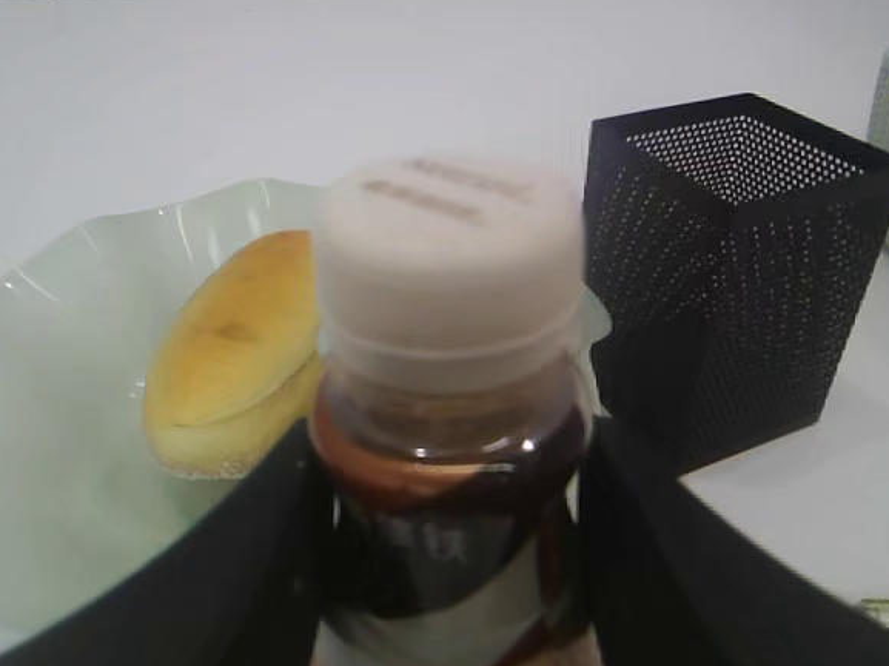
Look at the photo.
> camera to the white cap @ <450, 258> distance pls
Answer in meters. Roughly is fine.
It's roughly 0.08 m from the lens.
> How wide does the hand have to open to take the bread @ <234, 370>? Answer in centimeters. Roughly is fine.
Something like 5 cm.
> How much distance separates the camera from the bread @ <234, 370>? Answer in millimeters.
Roughly 220 mm.
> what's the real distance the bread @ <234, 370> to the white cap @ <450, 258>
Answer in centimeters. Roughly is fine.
It comes to 15 cm.
